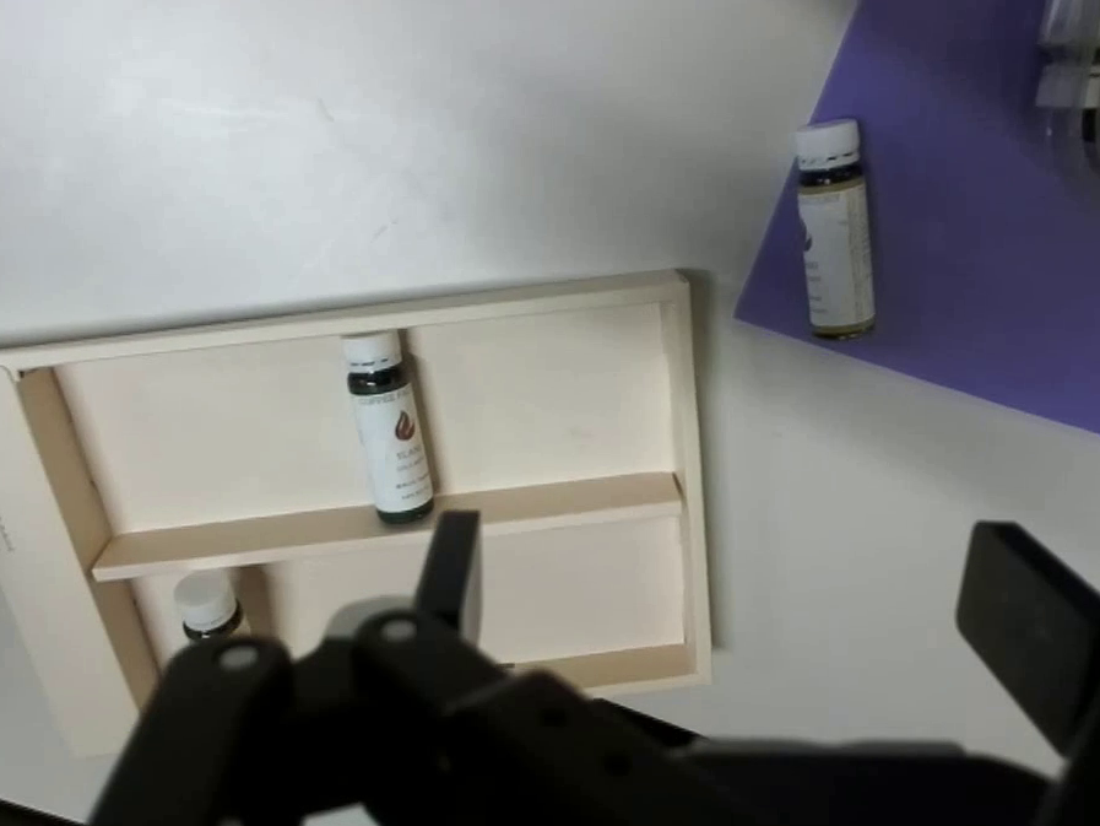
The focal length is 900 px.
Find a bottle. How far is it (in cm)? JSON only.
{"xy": [377, 370], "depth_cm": 34.0}
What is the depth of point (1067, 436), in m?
0.389
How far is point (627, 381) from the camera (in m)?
0.366
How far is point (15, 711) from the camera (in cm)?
41.9
